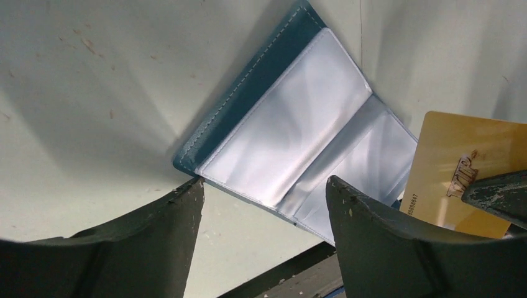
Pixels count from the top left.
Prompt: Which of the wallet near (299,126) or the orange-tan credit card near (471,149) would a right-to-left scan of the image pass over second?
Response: the wallet

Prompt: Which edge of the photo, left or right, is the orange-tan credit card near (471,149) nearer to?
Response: right

